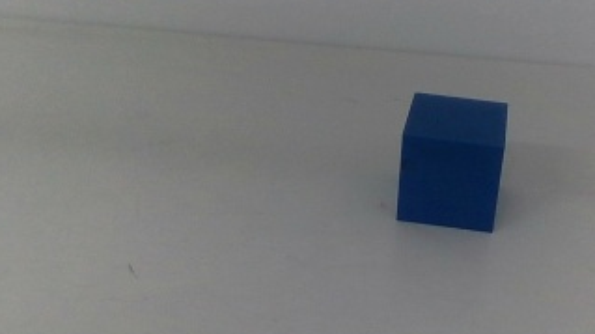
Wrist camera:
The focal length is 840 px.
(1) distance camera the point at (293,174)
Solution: About 48.0 cm.
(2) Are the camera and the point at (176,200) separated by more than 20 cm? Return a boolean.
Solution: True
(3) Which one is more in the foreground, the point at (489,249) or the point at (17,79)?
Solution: The point at (489,249).
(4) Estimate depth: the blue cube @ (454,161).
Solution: About 41.5 cm.
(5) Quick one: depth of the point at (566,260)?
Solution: About 40.8 cm.
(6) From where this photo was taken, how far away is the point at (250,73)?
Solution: About 60.5 cm.
